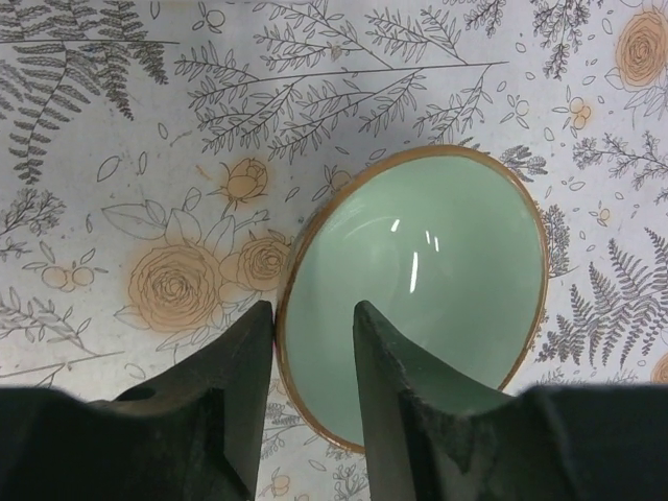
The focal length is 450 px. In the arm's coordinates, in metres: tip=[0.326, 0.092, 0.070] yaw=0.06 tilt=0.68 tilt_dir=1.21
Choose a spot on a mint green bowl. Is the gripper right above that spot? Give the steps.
Mint green bowl: at (432, 303)
Where the gripper would land: (269, 260)
Error right in the picture ≈ 0.062 m
Error up in the picture ≈ -0.014 m
Picture right, in the arm's axes = (cos(yaw), sin(yaw)) = (cos(0.06), sin(0.06)) = (0.998, 0.060)
Picture up, in the arm's axes = (-sin(yaw), cos(yaw)) = (-0.060, 0.998)
Move = error right × picture right + error up × picture up = 0.062 × (0.998, 0.060) + (-0.014) × (-0.060, 0.998) = (0.063, -0.010) m
Target = tip + move = (0.326, 0.092) + (0.063, -0.010) = (0.389, 0.082) m
Distance to move = √(0.063² + (-0.010)²) = 0.064 m
Lined up (within 0.02 m)? 0.064 ≥ 0.02, so no
